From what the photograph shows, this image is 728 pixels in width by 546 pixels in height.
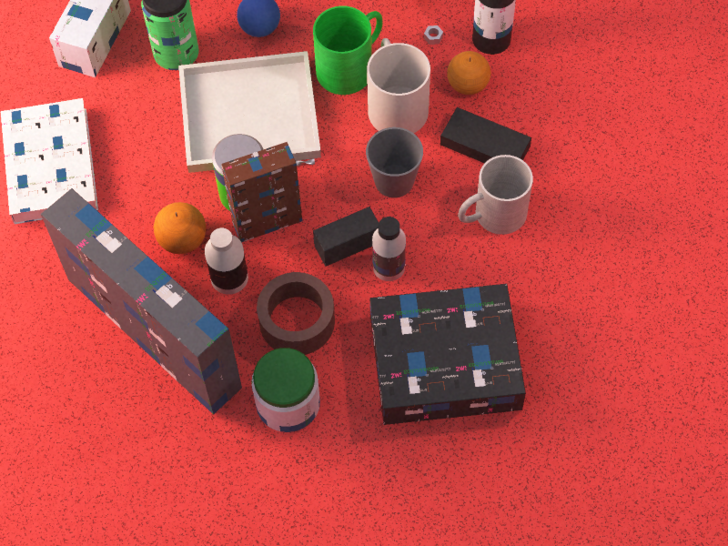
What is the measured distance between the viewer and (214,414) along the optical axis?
2.054m

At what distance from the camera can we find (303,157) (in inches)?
87.87

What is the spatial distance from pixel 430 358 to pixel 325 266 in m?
0.231

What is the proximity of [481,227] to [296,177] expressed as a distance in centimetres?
29.1

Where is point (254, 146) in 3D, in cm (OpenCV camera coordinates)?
(-15.4, -17.7, 211.9)

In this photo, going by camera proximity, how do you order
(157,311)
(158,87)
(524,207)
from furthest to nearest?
(158,87)
(524,207)
(157,311)

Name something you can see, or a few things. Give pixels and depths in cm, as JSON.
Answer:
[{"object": "cup", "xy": [394, 160], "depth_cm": 221.8}, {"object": "book", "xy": [46, 156], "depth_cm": 221.1}]

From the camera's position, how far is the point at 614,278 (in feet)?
7.019

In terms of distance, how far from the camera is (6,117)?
2243mm

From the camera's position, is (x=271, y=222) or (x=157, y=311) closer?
(x=157, y=311)

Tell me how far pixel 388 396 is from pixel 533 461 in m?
0.215

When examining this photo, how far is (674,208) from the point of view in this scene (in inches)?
86.19

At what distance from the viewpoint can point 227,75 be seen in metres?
2.303

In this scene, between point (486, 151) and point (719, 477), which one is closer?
point (719, 477)

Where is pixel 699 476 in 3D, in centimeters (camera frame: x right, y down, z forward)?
(44.6, 27.1, 200.3)

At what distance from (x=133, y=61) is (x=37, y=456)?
2.129 ft

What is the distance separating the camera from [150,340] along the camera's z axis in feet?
6.629

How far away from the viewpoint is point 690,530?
196.9cm
